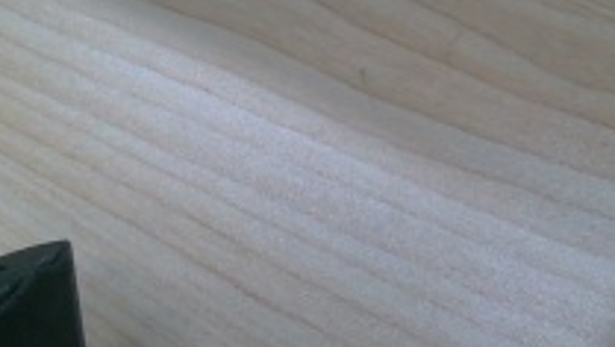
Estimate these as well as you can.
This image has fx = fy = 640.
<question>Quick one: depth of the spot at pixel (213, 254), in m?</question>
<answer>0.108</answer>
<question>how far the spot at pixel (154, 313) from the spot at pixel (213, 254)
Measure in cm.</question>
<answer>1.3</answer>
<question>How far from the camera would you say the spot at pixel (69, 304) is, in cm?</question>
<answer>7.8</answer>
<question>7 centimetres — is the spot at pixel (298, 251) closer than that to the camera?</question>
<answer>no</answer>
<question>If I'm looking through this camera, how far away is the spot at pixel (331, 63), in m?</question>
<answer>0.127</answer>
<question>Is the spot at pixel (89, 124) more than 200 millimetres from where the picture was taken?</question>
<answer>no</answer>
